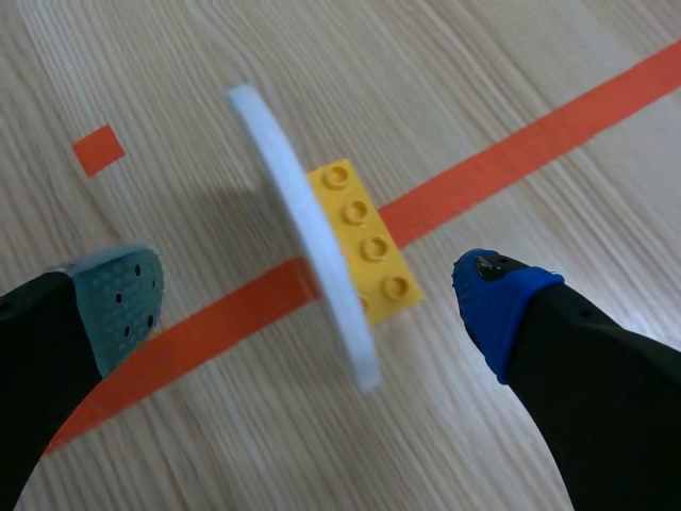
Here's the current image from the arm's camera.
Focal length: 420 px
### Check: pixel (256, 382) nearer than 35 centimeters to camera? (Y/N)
Y.

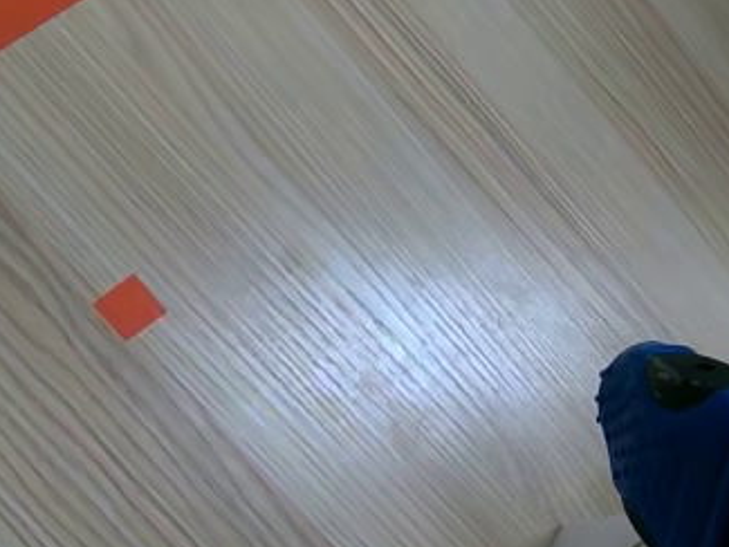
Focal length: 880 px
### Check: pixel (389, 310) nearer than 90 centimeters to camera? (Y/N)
Y.

